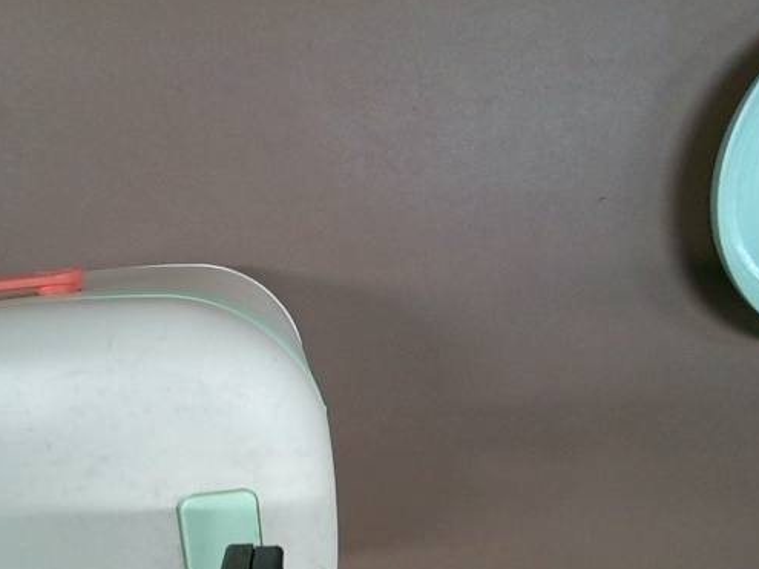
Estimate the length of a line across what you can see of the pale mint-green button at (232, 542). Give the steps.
Actual size ≈ 2.5 cm
Edge pixels: (183, 550), (260, 539)
Size in pixels = √((260 − 183)² + (550 − 539)²) = 78 px
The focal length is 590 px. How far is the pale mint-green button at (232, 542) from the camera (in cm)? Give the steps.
Distance from the camera = focal length × actual size / size in pixels = 590 × 2.5 / 78 = 18.9 cm
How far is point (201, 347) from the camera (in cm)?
18.1
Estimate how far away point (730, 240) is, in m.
0.336
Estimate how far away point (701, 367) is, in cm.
37.5
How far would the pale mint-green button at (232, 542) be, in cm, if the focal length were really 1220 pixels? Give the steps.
Distance from the camera = focal length × actual size / size in pixels = 1220 × 2.5 / 78 = 39.1 cm
